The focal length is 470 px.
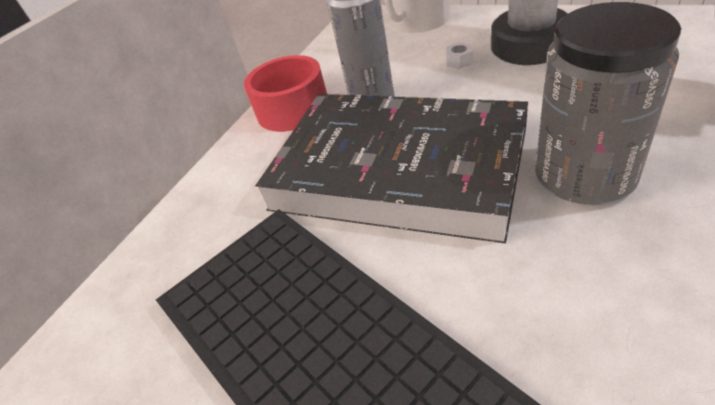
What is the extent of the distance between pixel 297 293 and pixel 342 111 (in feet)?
0.715

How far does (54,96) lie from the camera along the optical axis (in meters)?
0.664

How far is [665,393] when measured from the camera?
276mm

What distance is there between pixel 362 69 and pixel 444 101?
9.3 cm

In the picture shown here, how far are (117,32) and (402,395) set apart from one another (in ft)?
2.325

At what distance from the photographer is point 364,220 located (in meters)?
0.420

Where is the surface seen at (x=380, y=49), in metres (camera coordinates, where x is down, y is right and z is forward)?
(-0.159, 0.024, 0.487)

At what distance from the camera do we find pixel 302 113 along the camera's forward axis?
540 millimetres

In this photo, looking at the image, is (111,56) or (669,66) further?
(111,56)

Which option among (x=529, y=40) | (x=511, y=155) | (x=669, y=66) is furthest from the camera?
(x=529, y=40)

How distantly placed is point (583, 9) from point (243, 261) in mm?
329

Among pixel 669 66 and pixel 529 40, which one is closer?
pixel 669 66

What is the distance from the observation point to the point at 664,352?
29.3 cm

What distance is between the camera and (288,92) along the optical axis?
1.704ft

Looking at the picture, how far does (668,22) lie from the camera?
1.012 feet

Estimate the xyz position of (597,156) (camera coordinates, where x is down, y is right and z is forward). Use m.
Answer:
(-0.035, 0.180, 0.347)

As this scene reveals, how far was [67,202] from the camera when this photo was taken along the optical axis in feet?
2.312

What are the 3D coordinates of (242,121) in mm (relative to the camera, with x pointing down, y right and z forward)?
(-101, -143, 586)

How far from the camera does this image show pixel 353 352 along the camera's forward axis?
31.5 centimetres

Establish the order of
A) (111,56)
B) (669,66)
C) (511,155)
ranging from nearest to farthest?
(669,66), (511,155), (111,56)

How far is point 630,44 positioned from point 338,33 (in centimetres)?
27.2

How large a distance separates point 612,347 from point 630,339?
0.045 ft
